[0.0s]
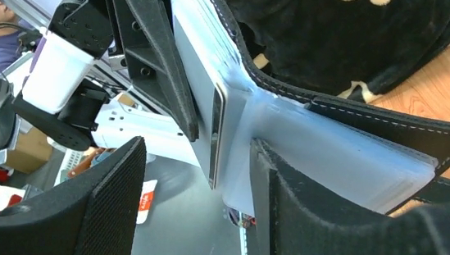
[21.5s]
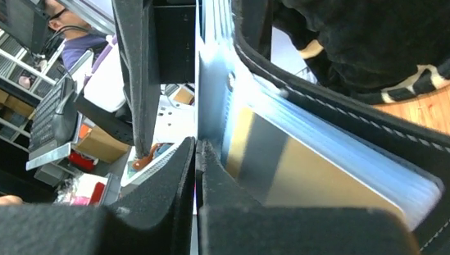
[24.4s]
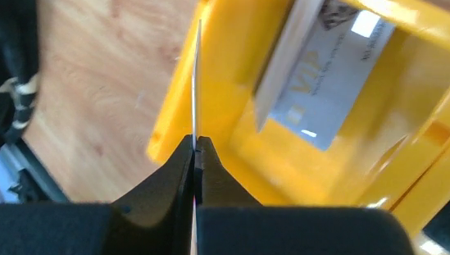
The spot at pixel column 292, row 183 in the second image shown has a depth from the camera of 11 centimeters.
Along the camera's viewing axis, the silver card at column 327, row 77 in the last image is 19 centimeters out.
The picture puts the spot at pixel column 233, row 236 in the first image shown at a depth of 61 centimeters.
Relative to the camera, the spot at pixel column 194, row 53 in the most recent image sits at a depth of 17 centimeters.
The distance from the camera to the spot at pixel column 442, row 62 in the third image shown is 18 centimeters.
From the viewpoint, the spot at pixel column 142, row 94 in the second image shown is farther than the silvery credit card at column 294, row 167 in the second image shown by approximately 5 centimeters.
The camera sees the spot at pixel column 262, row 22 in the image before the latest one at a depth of 17 centimeters.
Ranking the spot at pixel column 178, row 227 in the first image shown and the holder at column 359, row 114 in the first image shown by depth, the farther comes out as the spot at pixel column 178, row 227 in the first image shown.
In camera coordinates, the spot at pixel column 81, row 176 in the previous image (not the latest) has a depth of 380 centimeters.
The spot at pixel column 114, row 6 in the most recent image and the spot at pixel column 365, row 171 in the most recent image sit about 26 centimeters from each other.
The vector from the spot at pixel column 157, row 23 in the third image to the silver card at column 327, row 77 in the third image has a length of 17 centimeters.
